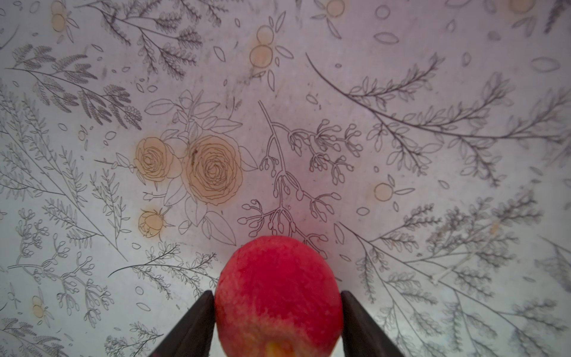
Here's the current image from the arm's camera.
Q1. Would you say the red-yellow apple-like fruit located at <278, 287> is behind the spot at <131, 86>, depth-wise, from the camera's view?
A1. no

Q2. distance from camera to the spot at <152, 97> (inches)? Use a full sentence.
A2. Judging by eye, the spot at <152, 97> is 4.8 inches from the camera.

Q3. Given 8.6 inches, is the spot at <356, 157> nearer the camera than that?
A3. yes

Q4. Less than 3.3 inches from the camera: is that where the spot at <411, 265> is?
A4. no

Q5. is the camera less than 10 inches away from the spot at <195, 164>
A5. yes

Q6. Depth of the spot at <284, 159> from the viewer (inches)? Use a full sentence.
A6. Relative to the camera, the spot at <284, 159> sits at a depth of 4.4 inches.

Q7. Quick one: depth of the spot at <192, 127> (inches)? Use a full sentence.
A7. The camera's distance to the spot at <192, 127> comes out to 4.7 inches.

